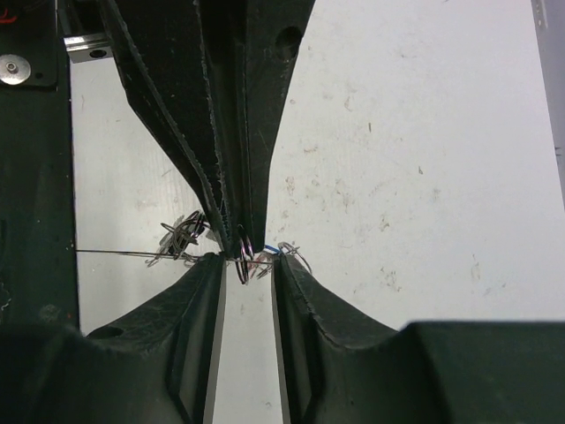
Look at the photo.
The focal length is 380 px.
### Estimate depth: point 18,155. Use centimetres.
Point 18,155 sits about 32.9 cm away.

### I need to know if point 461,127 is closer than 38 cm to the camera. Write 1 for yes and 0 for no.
0

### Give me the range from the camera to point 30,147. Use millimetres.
Maybe 335 mm.

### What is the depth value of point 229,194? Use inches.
Looks like 4.8 in.

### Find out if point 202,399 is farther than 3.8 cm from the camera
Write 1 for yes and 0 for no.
1

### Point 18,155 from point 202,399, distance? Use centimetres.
They're about 34.0 cm apart.

